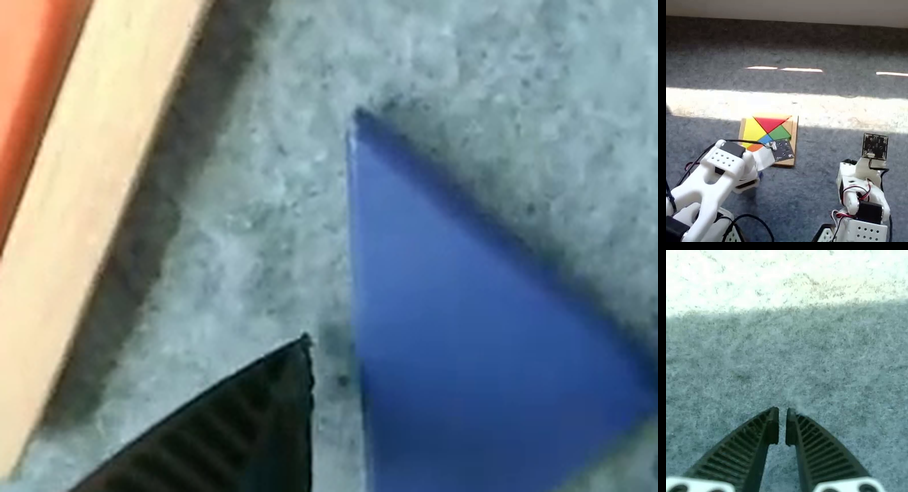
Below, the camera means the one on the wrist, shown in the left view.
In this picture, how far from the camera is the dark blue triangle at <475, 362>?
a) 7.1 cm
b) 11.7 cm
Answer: b) 11.7 cm
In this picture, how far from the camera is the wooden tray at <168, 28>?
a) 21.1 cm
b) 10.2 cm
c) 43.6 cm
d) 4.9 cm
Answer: b) 10.2 cm
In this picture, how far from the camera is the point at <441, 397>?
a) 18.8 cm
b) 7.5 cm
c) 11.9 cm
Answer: c) 11.9 cm
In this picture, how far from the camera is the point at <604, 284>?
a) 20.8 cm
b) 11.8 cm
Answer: b) 11.8 cm
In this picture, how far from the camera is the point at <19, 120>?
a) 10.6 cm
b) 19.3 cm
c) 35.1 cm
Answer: a) 10.6 cm
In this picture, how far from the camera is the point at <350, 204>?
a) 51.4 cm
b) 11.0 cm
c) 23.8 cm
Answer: b) 11.0 cm
